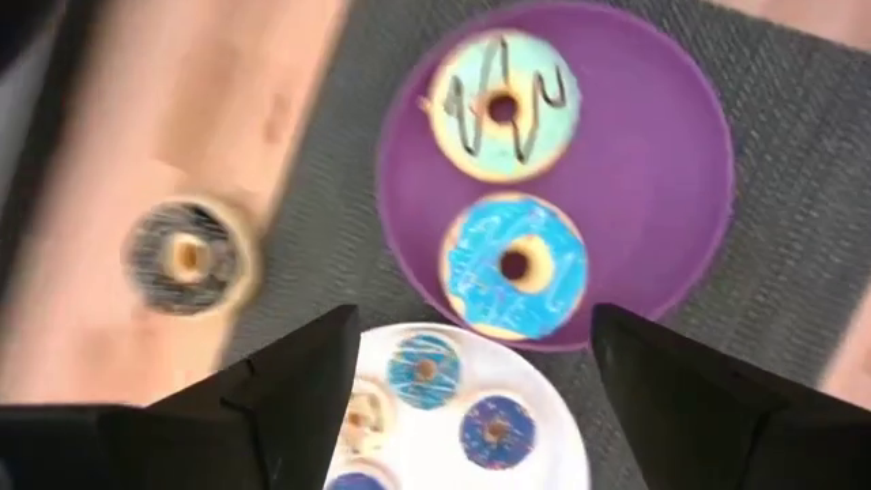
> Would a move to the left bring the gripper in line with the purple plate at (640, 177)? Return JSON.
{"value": false}
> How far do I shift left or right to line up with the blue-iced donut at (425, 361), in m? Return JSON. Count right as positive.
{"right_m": -0.019}
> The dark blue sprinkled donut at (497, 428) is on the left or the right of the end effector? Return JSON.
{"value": "right"}
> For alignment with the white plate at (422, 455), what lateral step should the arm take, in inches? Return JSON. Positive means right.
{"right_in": -0.8}
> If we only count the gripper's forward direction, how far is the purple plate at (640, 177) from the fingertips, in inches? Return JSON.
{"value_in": 6.3}
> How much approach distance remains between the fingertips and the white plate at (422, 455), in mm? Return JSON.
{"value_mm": 127}
